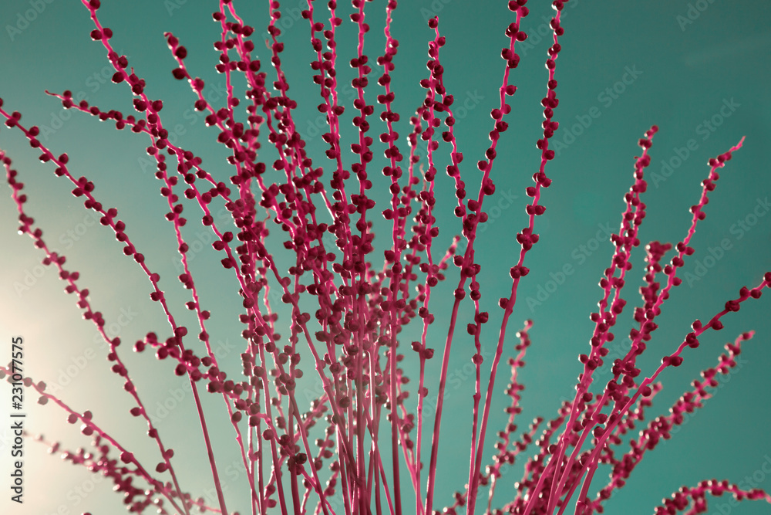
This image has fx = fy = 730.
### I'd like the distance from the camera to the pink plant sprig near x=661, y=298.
357 mm

